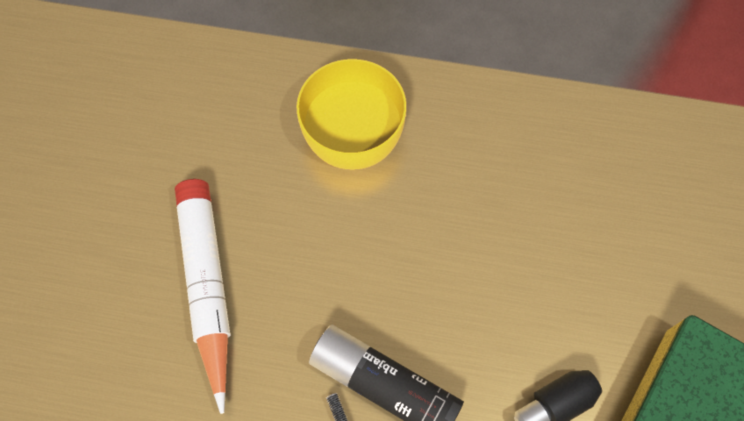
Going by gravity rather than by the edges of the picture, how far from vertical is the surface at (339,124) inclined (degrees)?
90
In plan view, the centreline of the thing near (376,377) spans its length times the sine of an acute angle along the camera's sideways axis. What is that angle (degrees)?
58
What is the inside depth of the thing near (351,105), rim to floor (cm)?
1.8
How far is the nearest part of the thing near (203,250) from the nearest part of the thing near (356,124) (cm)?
5.4
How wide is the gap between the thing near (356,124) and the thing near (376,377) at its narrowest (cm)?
8.3
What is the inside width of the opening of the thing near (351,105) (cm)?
5.4
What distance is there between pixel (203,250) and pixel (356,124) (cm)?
10.5
